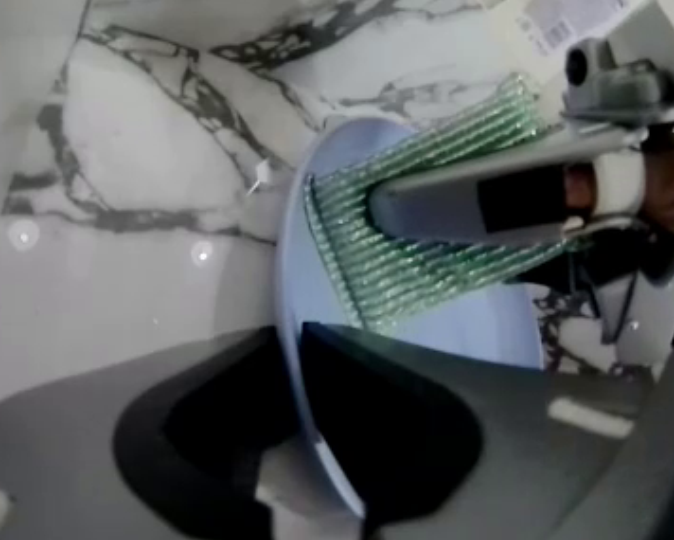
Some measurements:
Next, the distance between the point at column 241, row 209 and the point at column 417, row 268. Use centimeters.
~8.6 centimetres
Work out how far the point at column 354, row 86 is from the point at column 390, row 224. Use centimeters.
Somewhere around 13.8 centimetres.
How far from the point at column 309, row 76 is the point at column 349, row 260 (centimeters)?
Close to 13.9 centimetres.
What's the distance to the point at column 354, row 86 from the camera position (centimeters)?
Maybe 19.1 centimetres.
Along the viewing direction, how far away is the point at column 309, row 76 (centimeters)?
Around 17.2 centimetres.
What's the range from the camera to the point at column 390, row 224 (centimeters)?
Somewhere near 12.4 centimetres.
